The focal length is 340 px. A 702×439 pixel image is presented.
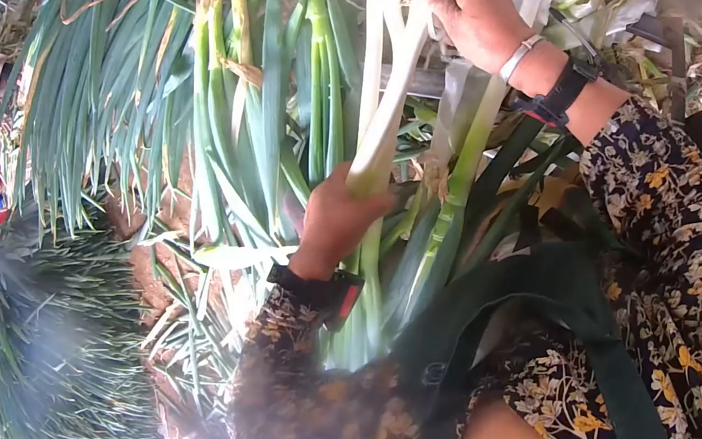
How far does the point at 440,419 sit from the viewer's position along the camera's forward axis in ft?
0.632

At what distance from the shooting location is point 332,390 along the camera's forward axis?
0.292 metres

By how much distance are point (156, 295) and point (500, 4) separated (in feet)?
4.433

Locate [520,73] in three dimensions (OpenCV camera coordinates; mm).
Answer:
(132, -118, 232)

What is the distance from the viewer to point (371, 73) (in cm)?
37.6

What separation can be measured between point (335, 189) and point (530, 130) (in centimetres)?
26.7

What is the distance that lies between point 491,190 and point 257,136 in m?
0.348

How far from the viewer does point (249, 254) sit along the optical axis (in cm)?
64.1

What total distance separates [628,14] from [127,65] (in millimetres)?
862

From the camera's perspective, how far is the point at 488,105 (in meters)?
0.377

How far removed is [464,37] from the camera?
0.243 m

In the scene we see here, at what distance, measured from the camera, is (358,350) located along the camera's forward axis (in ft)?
1.431

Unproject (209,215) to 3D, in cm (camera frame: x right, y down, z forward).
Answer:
(-27.0, -0.5, 61.1)

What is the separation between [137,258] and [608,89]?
57.02 inches

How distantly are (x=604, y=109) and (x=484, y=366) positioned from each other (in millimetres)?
225

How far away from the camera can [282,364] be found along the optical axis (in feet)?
1.058

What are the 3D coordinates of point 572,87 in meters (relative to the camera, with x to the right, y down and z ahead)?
(0.167, -0.104, 0.210)

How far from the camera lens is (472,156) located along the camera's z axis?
0.390 metres
